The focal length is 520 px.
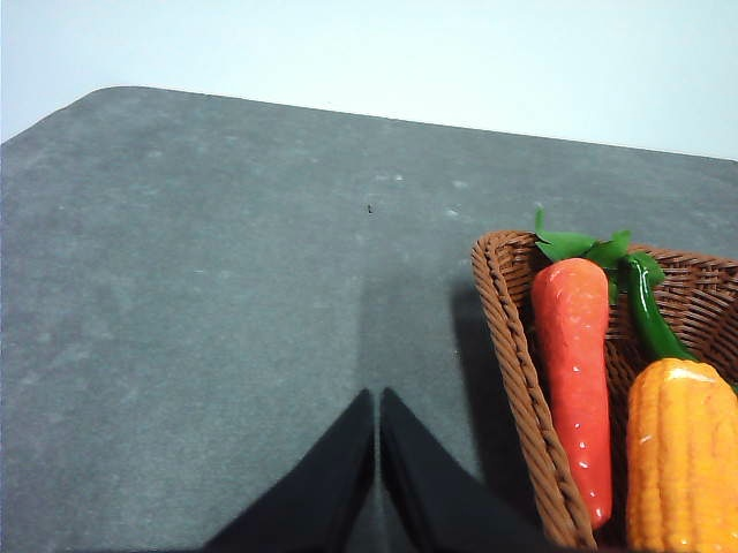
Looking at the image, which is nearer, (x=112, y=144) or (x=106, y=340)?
(x=106, y=340)

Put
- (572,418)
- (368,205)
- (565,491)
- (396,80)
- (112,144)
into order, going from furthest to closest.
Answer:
(396,80)
(112,144)
(368,205)
(572,418)
(565,491)

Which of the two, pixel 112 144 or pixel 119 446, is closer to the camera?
pixel 119 446

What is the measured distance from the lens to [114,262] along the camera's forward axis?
0.36m

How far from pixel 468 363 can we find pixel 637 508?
13.4 centimetres

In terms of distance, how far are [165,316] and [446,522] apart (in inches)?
11.22

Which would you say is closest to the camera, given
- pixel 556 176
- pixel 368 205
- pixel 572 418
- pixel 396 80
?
pixel 572 418

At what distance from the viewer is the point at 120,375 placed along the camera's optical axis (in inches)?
10.88

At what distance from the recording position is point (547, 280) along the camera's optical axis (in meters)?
0.29

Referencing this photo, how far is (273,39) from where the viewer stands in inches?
25.89

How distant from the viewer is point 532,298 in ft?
1.00

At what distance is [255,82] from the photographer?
68.9 cm

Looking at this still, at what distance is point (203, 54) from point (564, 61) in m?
0.46

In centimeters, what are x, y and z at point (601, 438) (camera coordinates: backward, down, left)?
(-23.3, 7.2, -9.6)

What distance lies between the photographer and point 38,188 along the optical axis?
0.43 metres

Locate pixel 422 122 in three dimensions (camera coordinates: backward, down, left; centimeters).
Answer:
(-72.6, -21.2, -5.3)

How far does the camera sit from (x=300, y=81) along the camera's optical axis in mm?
689

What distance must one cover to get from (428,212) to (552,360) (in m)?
0.25

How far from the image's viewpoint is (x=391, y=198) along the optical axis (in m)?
0.51

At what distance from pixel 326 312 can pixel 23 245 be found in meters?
0.21

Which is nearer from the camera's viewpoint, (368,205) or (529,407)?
(529,407)

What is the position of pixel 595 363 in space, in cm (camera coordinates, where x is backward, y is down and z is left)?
(-25.6, 4.3, -10.3)

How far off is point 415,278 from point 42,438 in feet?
0.81
